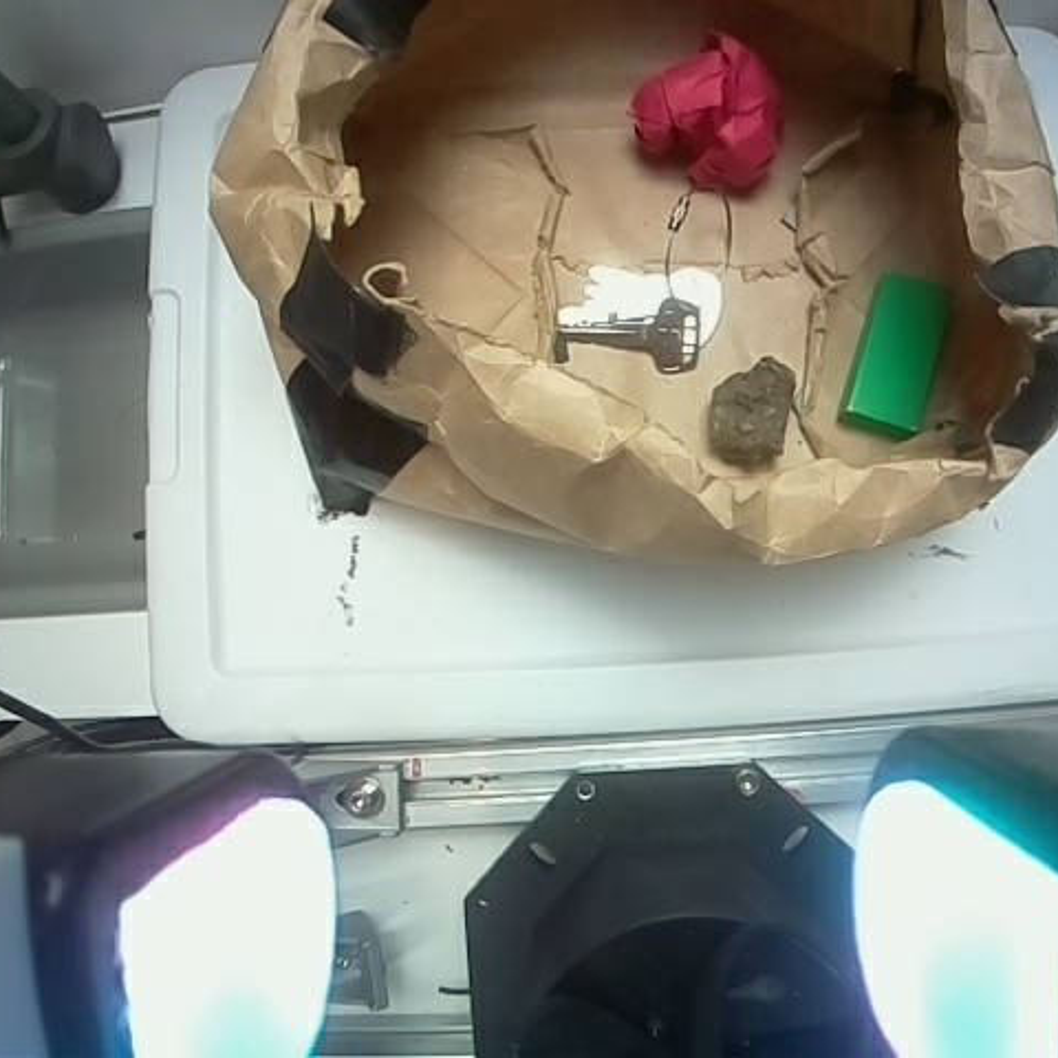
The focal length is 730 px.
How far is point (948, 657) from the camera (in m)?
0.28
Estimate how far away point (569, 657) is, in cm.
28.4
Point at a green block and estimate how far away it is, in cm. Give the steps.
Pixel: (904, 329)
Endpoints: (860, 345), (935, 365)
Size in pixels = sqrt((935 - 860)**2 + (365 - 345)**2) = 78 px
Physical size ~ 3.1 cm
Distance from the camera = focal length * physical size / size in pixels = 730 * 3.1 / 78 = 29.0 cm
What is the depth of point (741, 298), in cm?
30.4
